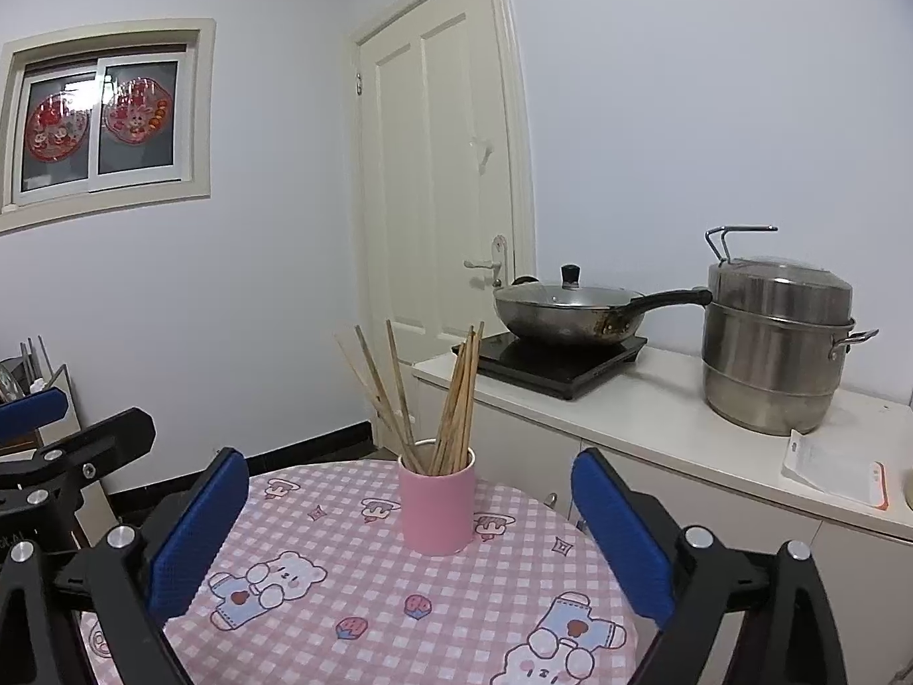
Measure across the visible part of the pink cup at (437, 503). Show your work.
Real size ~ 7.4 cm
Edges: (401, 505), (474, 501)
Size in pixels = sqrt((474 - 401)**2 + (505 - 501)**2) = 73 px
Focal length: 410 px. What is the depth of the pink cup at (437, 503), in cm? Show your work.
Distance from the camera = focal length * real size / size in pixels = 410 * 7.4 / 73 = 41.6 cm
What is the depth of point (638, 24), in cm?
66.9
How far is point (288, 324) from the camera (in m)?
1.763
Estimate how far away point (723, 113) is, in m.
0.593
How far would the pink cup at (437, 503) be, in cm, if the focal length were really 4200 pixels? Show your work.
Distance from the camera = focal length * real size / size in pixels = 4200 * 7.4 / 73 = 425.8 cm
